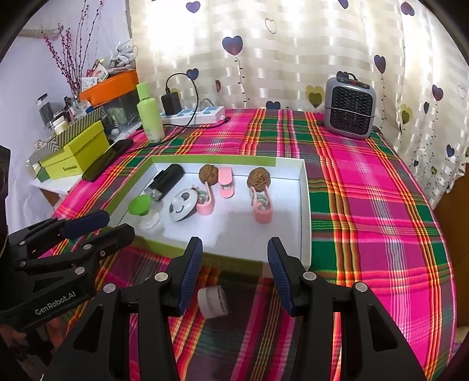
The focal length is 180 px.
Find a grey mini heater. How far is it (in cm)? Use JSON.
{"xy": [351, 99], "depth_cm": 27.3}
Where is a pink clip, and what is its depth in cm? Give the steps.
Position in the image: (261, 202)
Opposite edges: (258, 192), (266, 223)
Size in pixels = sqrt((266 - 258)**2 + (223 - 192)**2) = 32 px
True size ~ 3.7 cm
Depth = focal length * true size / size in pixels = 180 * 3.7 / 32 = 20.8 cm
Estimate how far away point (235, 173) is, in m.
0.258
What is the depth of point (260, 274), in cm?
14.9
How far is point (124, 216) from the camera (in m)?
0.226
